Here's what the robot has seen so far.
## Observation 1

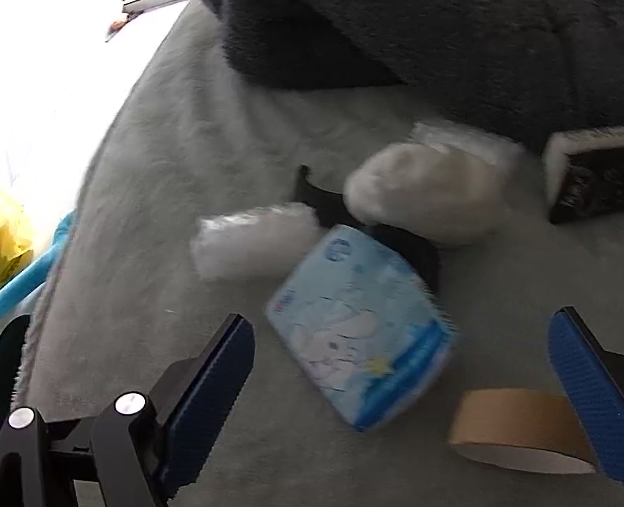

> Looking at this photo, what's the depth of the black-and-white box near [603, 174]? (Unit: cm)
18.9 cm
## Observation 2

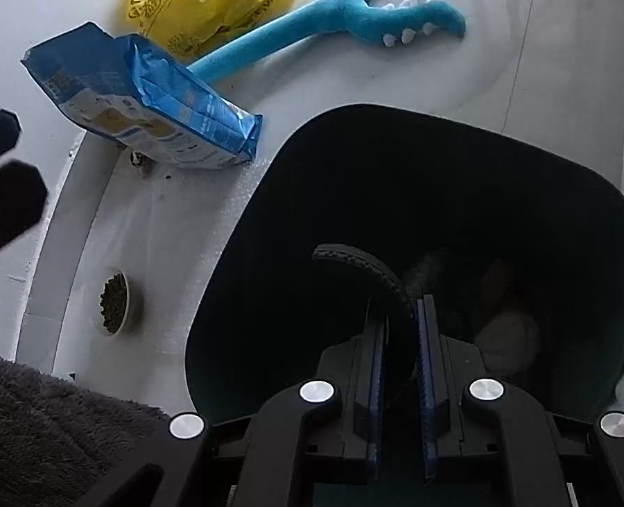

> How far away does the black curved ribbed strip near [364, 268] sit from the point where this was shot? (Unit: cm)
10.4 cm
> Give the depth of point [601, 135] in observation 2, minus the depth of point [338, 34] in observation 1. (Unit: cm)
11.8 cm
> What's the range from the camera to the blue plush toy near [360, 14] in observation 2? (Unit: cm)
56.2 cm
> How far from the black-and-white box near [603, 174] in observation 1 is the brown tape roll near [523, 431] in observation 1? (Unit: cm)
15.4 cm
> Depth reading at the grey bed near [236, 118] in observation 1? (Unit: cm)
31.0 cm
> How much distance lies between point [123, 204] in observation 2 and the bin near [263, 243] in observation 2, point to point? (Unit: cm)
58.8 cm
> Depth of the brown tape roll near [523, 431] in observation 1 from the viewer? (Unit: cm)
11.6 cm
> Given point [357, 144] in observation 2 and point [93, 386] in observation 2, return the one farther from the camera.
point [93, 386] in observation 2
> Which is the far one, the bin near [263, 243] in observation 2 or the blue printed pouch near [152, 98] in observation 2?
the blue printed pouch
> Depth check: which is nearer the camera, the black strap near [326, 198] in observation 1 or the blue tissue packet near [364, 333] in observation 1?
the blue tissue packet
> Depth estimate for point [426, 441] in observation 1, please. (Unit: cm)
15.5 cm
